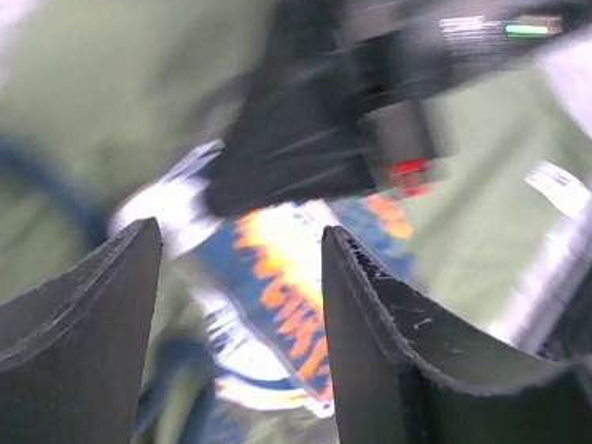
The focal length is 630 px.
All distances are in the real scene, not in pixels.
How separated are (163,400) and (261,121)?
164mm

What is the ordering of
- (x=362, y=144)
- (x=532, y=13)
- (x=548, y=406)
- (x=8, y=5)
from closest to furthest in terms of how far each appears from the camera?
(x=548, y=406) < (x=532, y=13) < (x=362, y=144) < (x=8, y=5)

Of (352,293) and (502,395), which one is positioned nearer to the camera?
(502,395)

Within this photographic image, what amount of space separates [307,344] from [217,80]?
0.17 m

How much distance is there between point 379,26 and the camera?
18.7 centimetres

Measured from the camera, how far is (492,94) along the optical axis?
52.7 centimetres

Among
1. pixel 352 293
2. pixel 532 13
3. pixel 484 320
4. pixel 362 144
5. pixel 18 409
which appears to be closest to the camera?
pixel 18 409

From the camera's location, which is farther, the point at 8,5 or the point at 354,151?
the point at 8,5

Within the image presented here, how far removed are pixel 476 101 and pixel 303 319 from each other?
0.25 metres

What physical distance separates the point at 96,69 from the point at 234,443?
212 mm

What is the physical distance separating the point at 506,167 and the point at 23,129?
1.305ft

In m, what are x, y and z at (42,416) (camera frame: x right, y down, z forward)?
(-0.029, 0.022, 0.073)

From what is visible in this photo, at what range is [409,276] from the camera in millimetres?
444

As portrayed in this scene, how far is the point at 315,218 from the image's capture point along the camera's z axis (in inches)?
15.58

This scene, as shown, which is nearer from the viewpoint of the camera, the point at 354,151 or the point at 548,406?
the point at 548,406

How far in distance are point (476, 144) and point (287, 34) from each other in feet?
1.14

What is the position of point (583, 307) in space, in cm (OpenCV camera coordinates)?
(26.5, 7.8, 59.7)

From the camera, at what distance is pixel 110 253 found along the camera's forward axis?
118 mm

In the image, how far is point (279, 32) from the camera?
0.20 metres

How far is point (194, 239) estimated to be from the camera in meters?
0.28

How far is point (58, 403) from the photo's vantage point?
0.257ft

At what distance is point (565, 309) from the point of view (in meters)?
0.58

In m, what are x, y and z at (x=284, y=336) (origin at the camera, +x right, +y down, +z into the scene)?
(-0.008, 0.067, 0.376)
